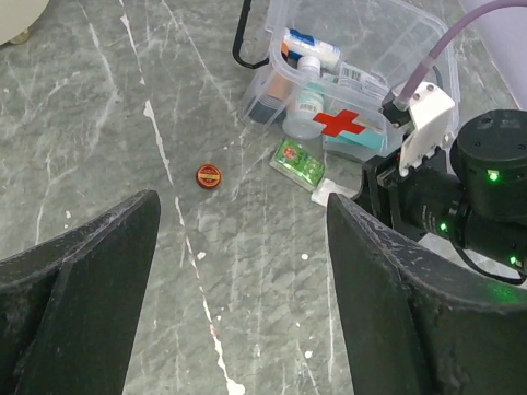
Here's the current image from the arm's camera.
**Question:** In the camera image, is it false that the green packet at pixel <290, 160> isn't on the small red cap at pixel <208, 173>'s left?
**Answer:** no

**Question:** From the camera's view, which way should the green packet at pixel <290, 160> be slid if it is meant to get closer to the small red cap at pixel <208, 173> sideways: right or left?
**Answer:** left

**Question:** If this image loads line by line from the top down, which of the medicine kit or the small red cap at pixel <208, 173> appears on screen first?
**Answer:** the medicine kit

